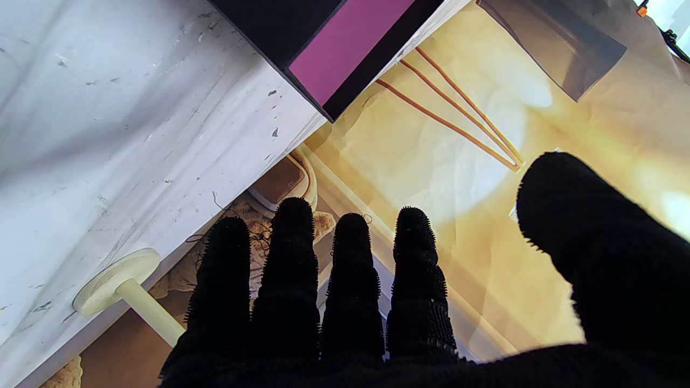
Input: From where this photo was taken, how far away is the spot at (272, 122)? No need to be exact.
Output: It's roughly 34 centimeters from the lens.
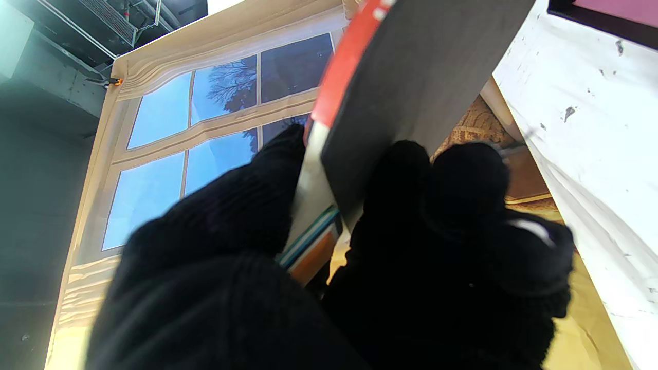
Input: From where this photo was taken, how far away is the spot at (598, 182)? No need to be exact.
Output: It's roughly 28 centimeters from the lens.
